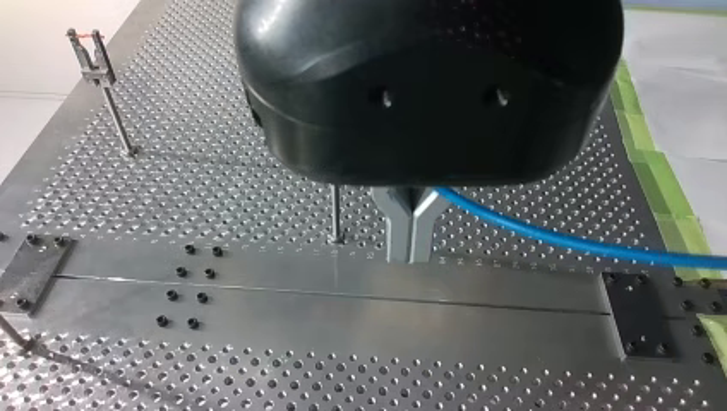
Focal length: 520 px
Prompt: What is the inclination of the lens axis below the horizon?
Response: roughly 46°

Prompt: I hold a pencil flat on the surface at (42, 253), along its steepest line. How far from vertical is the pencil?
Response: roughly 89°

